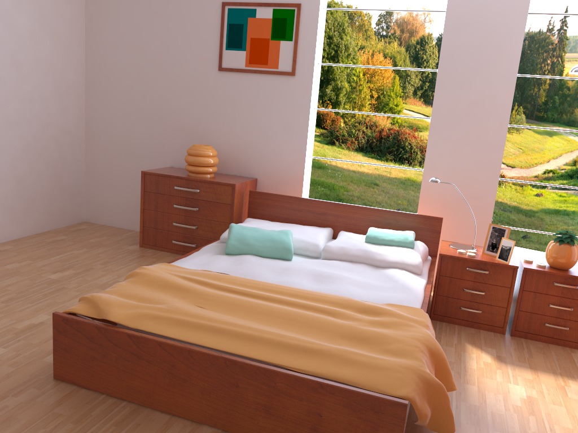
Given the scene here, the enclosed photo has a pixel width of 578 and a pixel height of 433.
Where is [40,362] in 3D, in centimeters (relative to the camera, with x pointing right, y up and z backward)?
(-110, -65, -222)

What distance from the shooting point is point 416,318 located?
220cm

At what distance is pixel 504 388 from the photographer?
2.34m

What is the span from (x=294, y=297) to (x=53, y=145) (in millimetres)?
2897

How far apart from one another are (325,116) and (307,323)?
4.08 metres

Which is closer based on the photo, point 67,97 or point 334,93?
point 67,97

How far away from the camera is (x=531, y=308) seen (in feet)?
9.45

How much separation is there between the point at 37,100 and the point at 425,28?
3.90 metres

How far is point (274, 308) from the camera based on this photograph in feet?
7.10

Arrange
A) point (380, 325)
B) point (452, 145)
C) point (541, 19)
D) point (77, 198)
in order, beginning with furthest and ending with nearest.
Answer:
point (541, 19), point (77, 198), point (452, 145), point (380, 325)

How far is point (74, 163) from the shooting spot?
175 inches

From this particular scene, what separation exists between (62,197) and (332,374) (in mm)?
3472

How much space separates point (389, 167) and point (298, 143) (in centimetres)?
215

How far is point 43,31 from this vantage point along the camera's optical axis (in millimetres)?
3918

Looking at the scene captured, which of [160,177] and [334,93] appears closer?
[160,177]

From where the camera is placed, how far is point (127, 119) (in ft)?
14.3

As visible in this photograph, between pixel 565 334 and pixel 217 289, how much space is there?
2.00 m

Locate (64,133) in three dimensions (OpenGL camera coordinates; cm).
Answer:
(-192, 71, -429)

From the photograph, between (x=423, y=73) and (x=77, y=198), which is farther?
(x=423, y=73)

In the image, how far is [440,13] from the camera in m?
5.31

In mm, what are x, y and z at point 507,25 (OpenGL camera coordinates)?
(1435, 1258, -3285)

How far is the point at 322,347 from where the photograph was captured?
1.86 metres

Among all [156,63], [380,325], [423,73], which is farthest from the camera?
[423,73]
